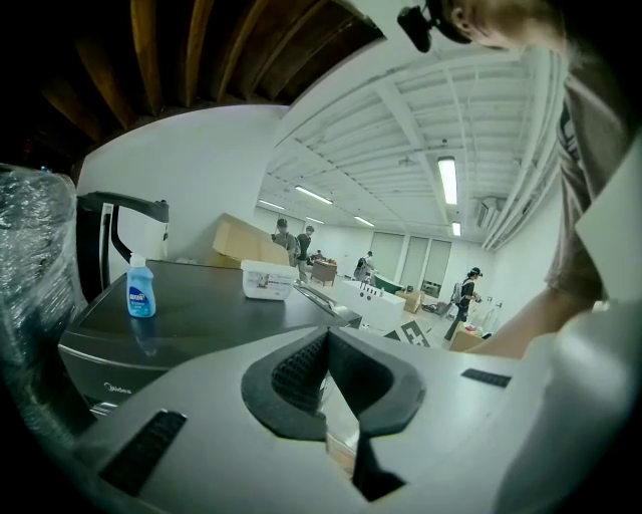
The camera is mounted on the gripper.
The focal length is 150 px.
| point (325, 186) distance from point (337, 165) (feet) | 4 |
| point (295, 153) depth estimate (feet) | 7 |
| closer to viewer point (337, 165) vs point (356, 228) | point (337, 165) |
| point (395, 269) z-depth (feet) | 15 |
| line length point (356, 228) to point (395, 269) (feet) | 6 |
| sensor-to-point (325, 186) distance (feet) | 13 |
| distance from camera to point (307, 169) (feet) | 10 |
